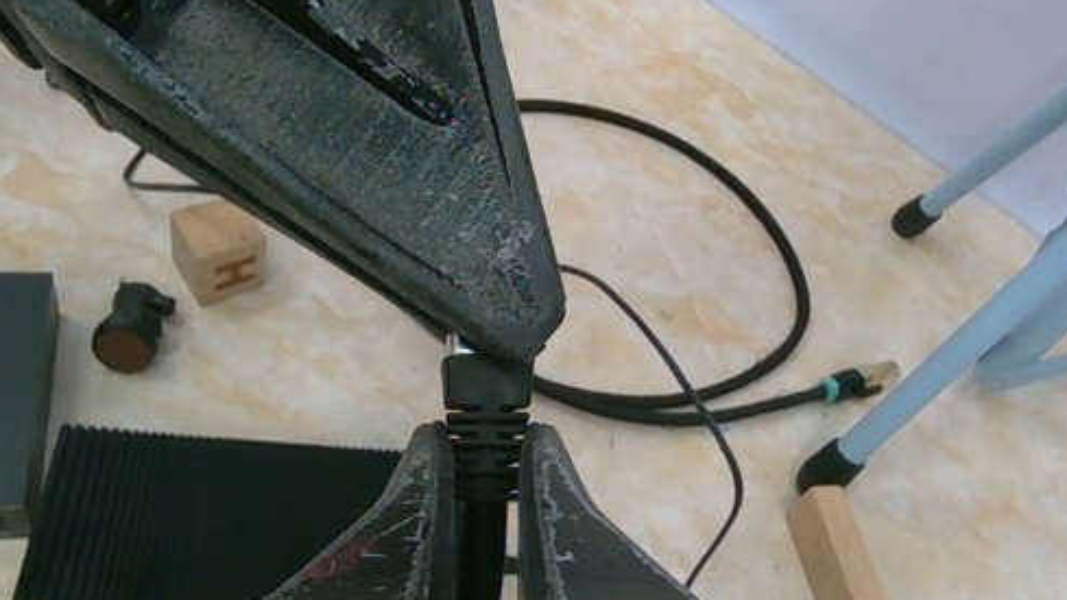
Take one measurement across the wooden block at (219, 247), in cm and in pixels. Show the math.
Physical size: about 3.9 cm
Edge pixels: (204, 203), (234, 292)
Size in pixels = sqrt((234 - 204)^2 + (292 - 203)^2) = 94 px
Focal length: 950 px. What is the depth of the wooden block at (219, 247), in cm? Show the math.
Depth = focal length * physical size / size in pixels = 950 * 3.9 / 94 = 39.4 cm
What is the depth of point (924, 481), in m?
0.431
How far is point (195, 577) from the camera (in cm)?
29.8
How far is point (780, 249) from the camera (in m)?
0.511
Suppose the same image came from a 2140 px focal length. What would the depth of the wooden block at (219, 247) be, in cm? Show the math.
Depth = focal length * physical size / size in pixels = 2140 * 3.9 / 94 = 88.8 cm
